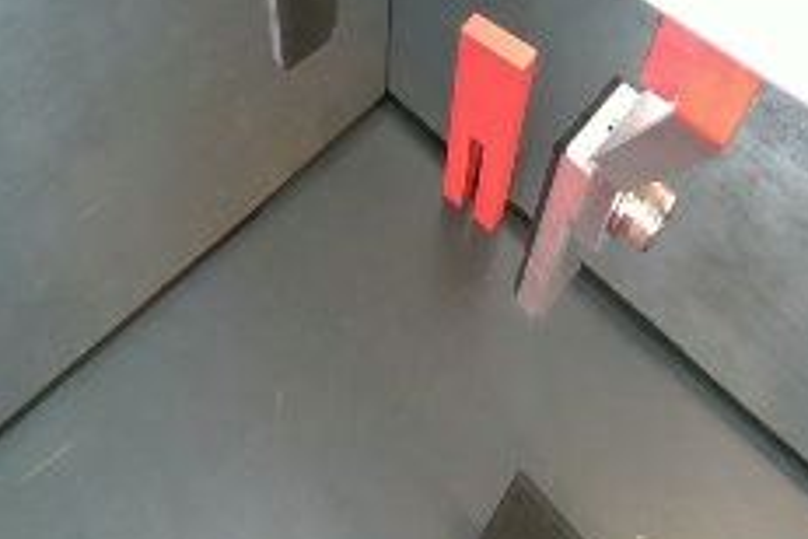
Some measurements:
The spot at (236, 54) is 6.0 cm above the tabletop.
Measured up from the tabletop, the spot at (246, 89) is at 4.8 cm.
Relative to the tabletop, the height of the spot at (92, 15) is 9.8 cm.
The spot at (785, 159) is 7.6 cm above the tabletop.
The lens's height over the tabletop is 28.0 cm.
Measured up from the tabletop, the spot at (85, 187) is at 5.3 cm.
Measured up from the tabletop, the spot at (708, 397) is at 0.0 cm.
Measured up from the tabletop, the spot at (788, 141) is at 8.0 cm.
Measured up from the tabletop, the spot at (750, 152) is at 7.2 cm.
